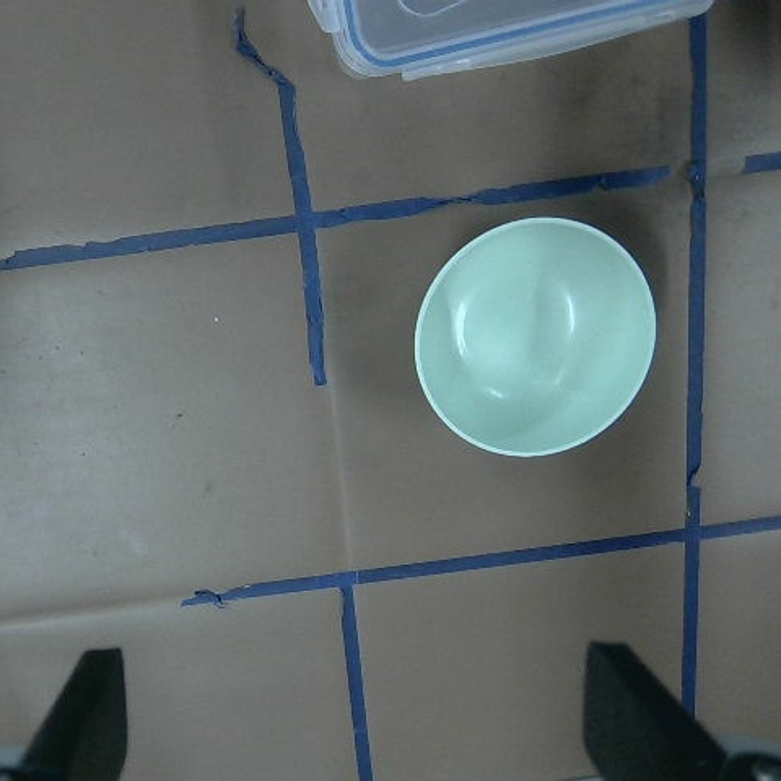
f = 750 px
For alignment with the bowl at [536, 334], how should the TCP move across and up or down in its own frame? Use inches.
right 5.4 in, up 2.5 in
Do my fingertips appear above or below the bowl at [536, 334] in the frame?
below
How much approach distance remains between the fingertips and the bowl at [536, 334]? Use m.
roughly 0.315 m
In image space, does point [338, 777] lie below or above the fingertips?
below
